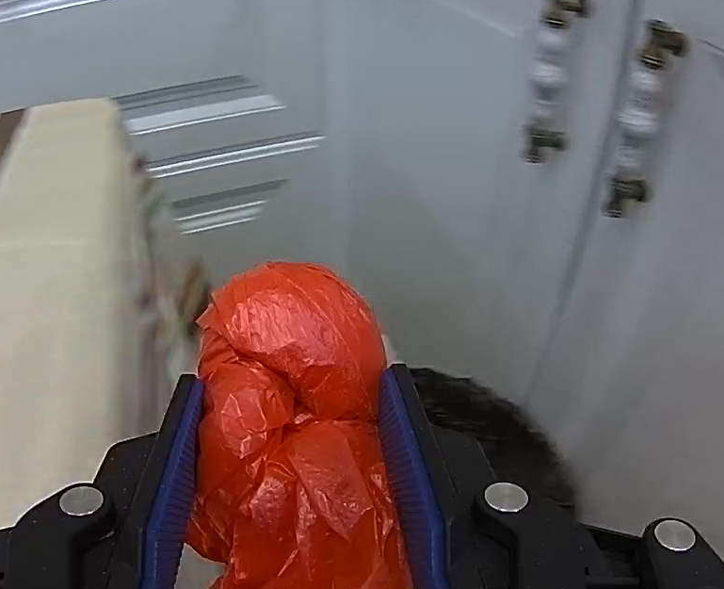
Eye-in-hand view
Of the point at [147, 254] and the point at [663, 109], the one with the larger depth is the point at [147, 254].
From where the picture was taken, the point at [264, 36] is about 59 centimetres away.
The scene depth at the point at [630, 550] is 8 centimetres.
For the point at [10, 335] versus the point at [689, 413], the deeper object is the point at [689, 413].
Measured point to point, the point at [689, 413] and the point at [189, 437] are 33 centimetres apart.
